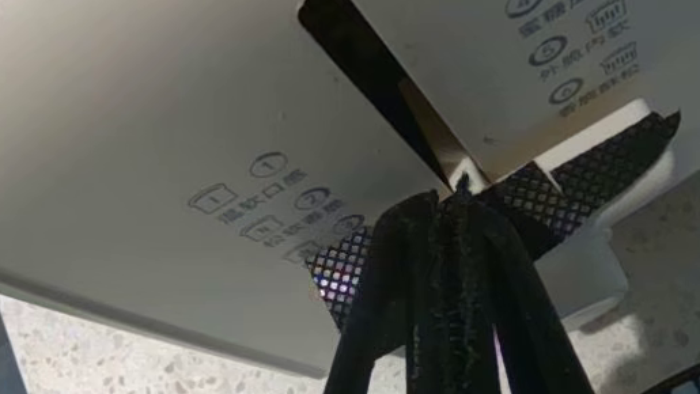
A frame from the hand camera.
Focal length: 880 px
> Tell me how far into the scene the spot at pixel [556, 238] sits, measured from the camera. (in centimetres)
12.2 cm
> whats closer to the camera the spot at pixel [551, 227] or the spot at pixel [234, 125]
the spot at pixel [234, 125]
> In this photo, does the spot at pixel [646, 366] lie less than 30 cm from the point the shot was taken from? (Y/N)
Y
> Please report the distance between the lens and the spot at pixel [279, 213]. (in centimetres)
11.1 cm
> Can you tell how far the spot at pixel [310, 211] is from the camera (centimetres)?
11.2 cm
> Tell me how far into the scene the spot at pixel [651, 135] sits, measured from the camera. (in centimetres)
11.8 cm
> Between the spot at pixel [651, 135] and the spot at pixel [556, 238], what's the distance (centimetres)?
1.9 cm
